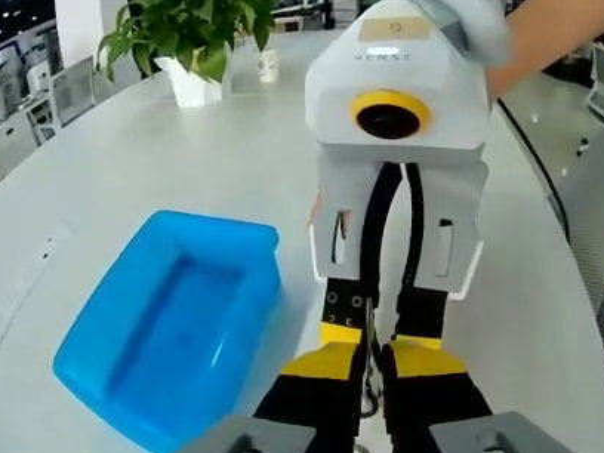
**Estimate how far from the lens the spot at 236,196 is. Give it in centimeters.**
34.7 cm

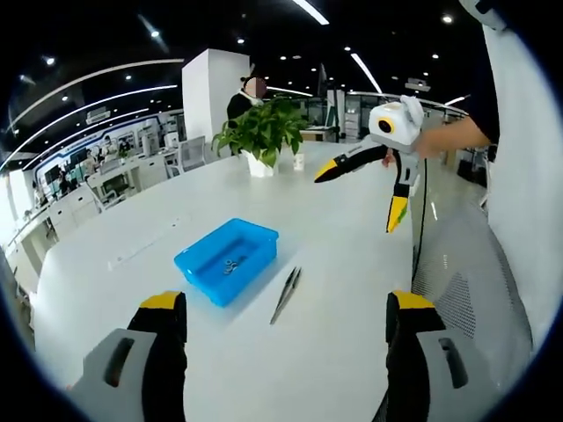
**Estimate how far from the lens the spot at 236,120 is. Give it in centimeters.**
73.4 cm

